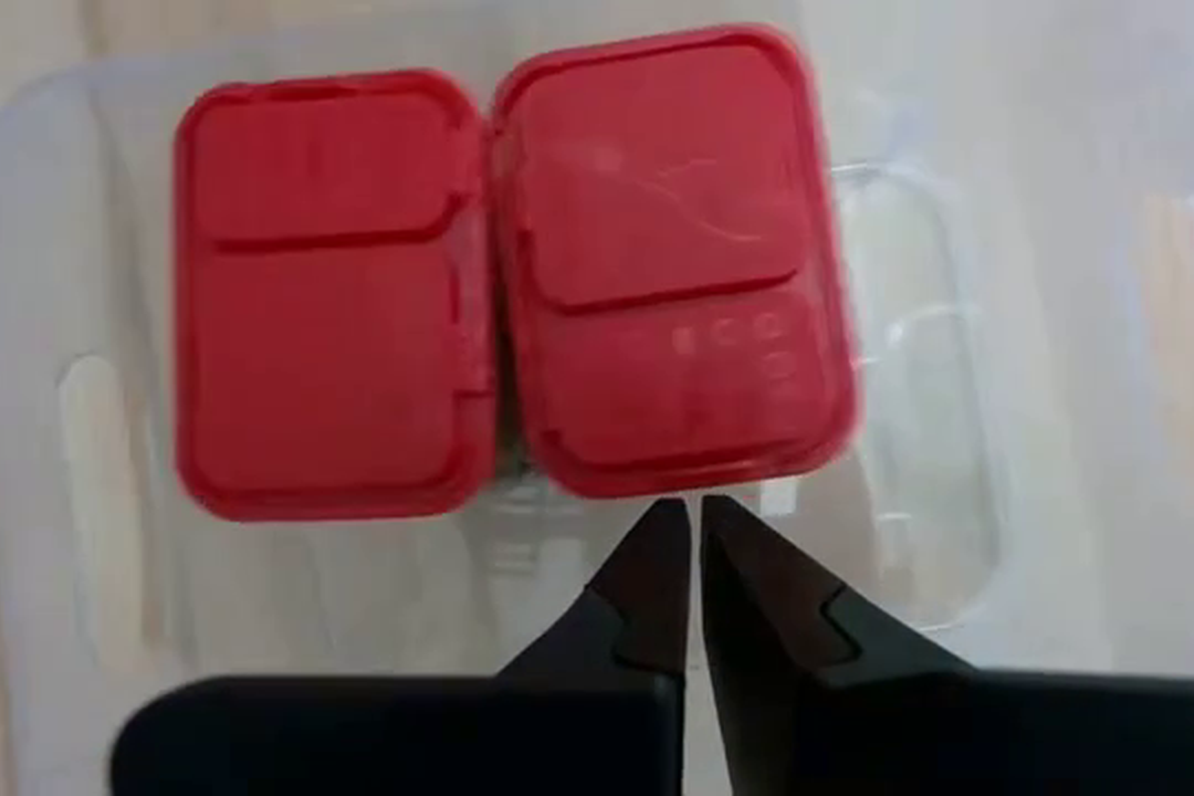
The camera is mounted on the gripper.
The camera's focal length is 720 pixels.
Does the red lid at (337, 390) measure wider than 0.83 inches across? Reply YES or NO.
YES
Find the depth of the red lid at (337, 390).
Its depth is about 4.0 inches.
